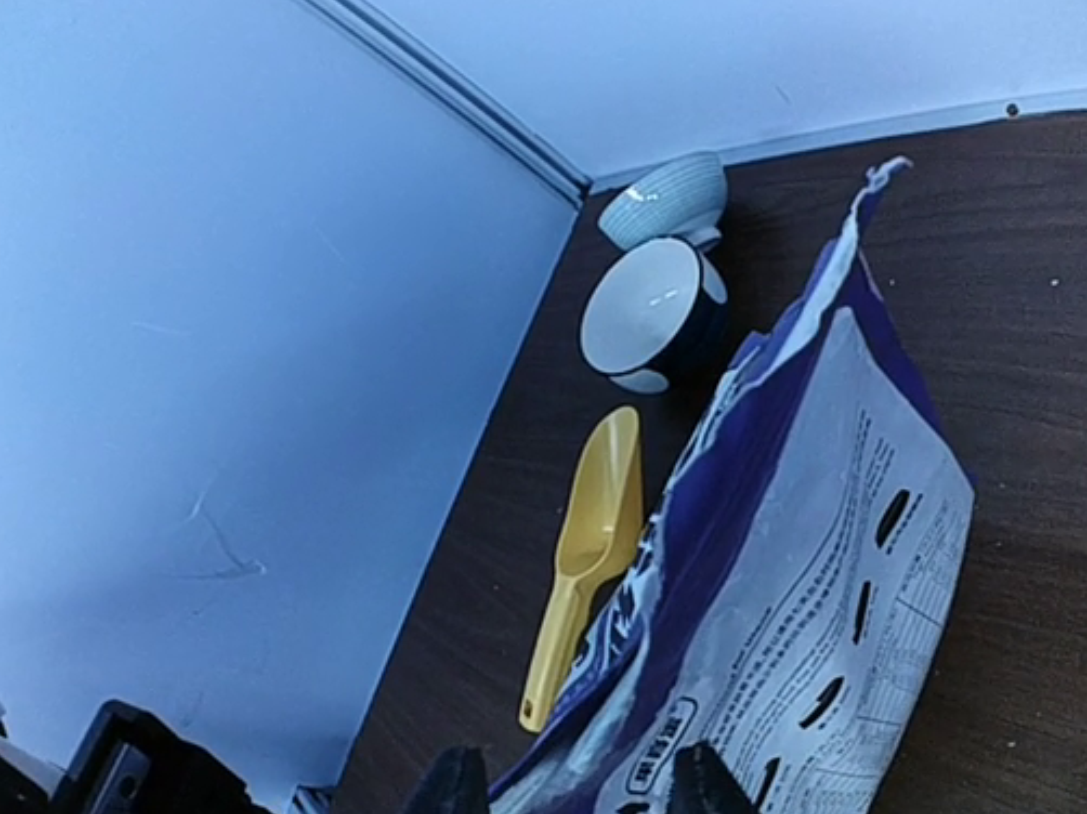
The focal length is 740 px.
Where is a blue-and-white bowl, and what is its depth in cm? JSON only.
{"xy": [676, 200], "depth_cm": 53.2}
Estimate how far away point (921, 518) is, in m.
0.206
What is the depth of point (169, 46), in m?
0.548
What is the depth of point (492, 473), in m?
0.663
